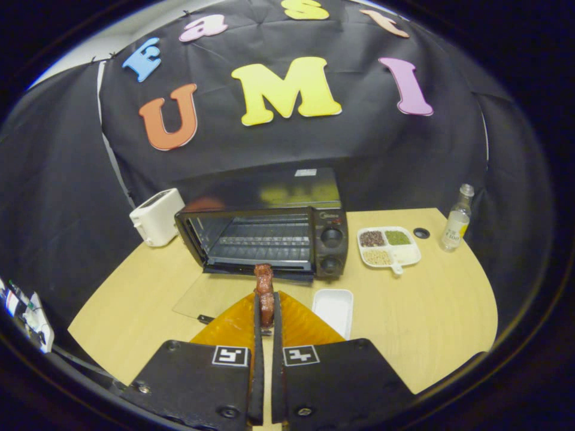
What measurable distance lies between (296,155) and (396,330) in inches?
25.53

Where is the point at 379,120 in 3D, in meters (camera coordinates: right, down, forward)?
(0.327, -0.375, 0.529)

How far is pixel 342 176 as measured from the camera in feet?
2.18

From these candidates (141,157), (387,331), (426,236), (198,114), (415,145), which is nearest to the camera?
(387,331)

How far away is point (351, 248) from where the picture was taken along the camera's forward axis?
0.47 m

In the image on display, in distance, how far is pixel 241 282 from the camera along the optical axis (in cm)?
41.3

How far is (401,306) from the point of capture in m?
0.28

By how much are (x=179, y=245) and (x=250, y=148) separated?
18.49 inches

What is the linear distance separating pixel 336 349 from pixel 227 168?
2.427 ft

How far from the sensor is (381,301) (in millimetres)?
310

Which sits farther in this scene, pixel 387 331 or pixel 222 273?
pixel 222 273

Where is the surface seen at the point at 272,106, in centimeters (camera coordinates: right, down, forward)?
(-4.2, -43.8, 56.9)

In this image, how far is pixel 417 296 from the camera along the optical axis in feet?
0.96

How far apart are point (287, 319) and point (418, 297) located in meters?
0.35

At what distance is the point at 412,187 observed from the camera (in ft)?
2.08

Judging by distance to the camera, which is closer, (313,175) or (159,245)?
(313,175)

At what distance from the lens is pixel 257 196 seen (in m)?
0.37

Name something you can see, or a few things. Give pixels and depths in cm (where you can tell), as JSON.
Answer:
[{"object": "empty white tray", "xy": [333, 308], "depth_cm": 30.7}, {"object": "small black cap", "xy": [421, 233], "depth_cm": 46.5}, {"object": "black toaster oven", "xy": [269, 236], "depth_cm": 50.0}, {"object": "glass bottle", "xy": [456, 220]}, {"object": "white toaster", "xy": [156, 216], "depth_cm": 54.5}, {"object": "wooden table", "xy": [436, 317]}]
